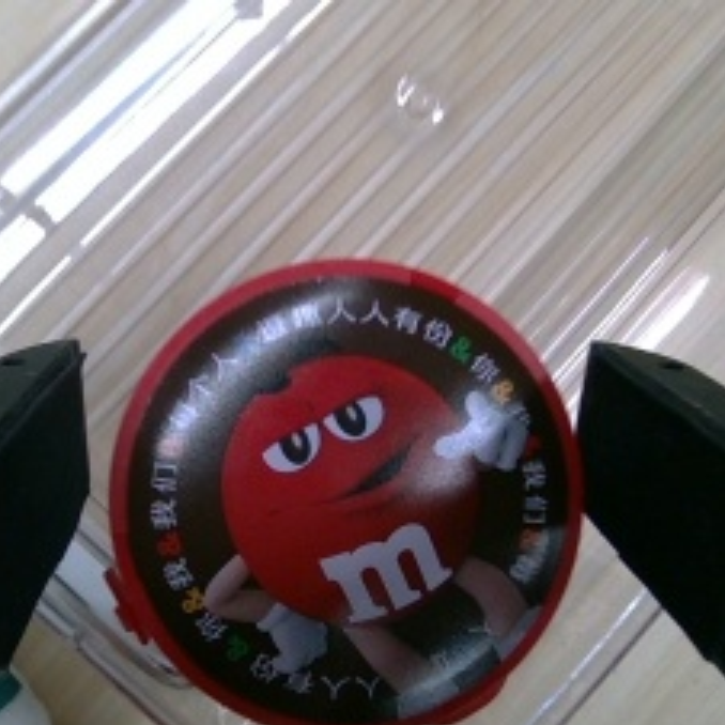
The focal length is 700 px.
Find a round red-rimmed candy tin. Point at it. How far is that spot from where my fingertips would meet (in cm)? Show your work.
Where the fingertips would meet: pixel (344, 397), depth ≈ 11.2 cm
Round red-rimmed candy tin: pixel (344, 473), depth ≈ 8.2 cm
Ahead = object depth − fingertip depth = 8.2 − 11.2 = -3.0 cm
Right of the fingertips ≈ -0.3 cm
Down from the fingertips ≈ 0.8 cm
Distance = √(ahead² + right² + down²) = √((-3.0)² + (-0.3)² + 0.8²) = 3.1 cm
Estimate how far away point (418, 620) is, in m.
0.082
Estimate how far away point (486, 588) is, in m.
0.082
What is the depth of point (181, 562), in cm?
8.1
